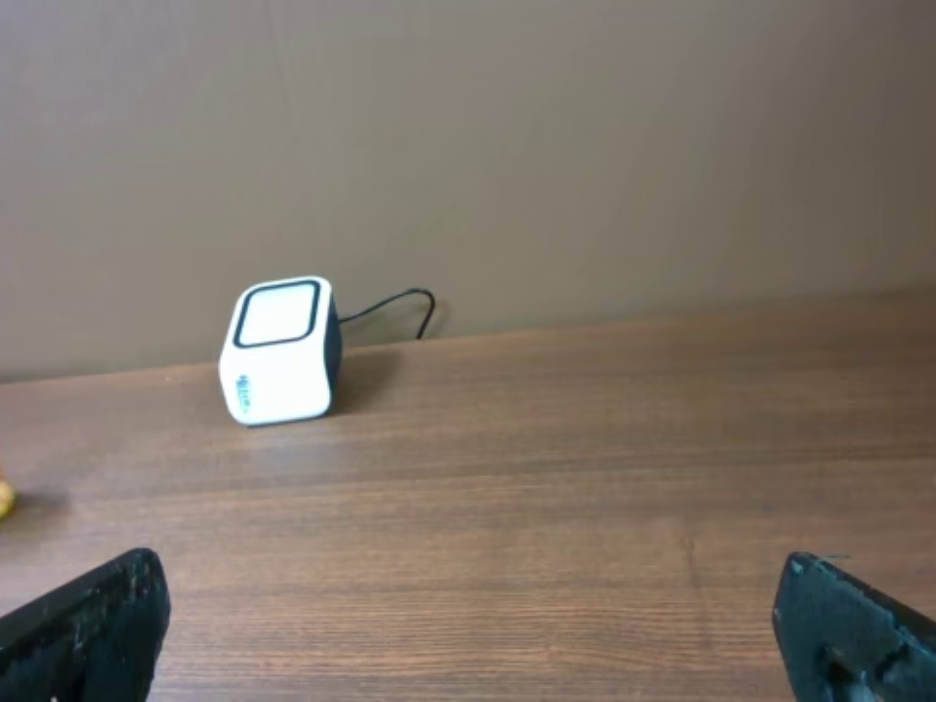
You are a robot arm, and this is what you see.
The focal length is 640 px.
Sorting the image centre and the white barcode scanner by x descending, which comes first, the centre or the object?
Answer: the centre
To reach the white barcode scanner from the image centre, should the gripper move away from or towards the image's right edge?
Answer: away from
